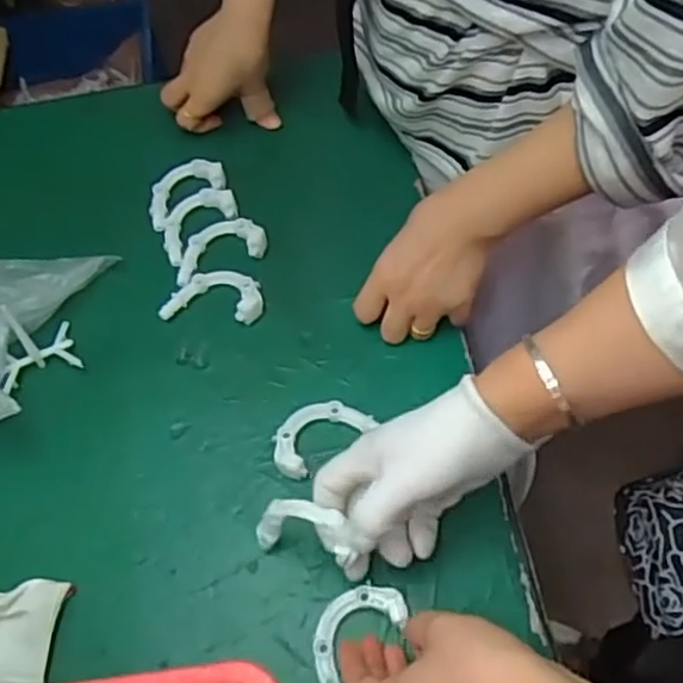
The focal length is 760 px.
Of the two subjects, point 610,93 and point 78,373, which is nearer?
point 610,93

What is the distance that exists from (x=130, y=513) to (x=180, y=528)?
0.130 feet

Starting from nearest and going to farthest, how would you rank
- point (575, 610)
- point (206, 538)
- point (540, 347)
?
point (540, 347) → point (206, 538) → point (575, 610)

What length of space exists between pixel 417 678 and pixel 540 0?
0.395 metres

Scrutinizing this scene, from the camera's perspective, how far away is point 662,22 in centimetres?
36.6

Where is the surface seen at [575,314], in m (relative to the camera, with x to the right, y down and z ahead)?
(0.127, -0.015, 0.416)

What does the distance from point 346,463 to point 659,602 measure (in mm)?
222

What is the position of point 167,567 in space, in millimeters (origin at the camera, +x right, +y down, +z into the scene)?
(-121, 158, 533)

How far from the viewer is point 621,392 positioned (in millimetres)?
410

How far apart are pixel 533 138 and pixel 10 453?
0.435 m

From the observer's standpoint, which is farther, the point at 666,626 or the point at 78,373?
the point at 78,373

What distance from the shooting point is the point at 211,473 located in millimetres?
566

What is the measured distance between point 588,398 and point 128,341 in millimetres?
371

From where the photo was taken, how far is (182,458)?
1.879ft

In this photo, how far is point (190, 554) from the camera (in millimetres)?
536

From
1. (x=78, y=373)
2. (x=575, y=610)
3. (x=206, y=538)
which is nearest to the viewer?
(x=206, y=538)

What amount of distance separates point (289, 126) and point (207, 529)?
389 mm

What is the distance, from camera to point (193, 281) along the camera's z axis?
2.092ft

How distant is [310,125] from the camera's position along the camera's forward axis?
28.68 inches

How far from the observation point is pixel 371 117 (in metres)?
0.709

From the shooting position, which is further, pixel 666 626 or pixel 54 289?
pixel 54 289

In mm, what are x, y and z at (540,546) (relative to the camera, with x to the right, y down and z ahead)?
(321, 330, 1242)

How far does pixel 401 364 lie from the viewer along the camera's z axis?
59.6 cm
